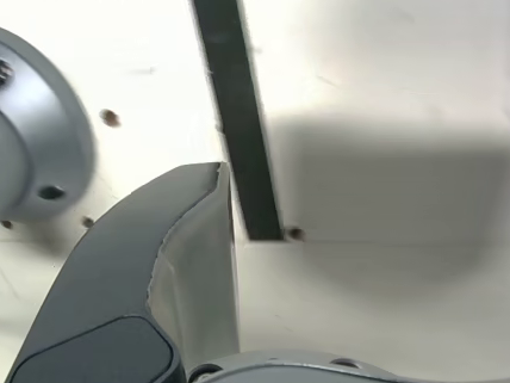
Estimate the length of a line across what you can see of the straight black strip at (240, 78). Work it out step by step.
Real span ~ 1.9 cm
Edges: (213, 85), (256, 75)
Span in the image = sqrt((256 - 213)**2 + (85 - 75)**2) = 44 px
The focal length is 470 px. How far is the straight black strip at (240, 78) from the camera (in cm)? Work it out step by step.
Distance from the camera = focal length * real span / span in the image = 470 * 1.9 / 44 = 20.3 cm
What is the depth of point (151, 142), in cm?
22.0
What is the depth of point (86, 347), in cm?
7.2
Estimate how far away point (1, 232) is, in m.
0.29
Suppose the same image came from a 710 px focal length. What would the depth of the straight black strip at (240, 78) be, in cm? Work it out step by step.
Distance from the camera = focal length * real span / span in the image = 710 * 1.9 / 44 = 30.7 cm
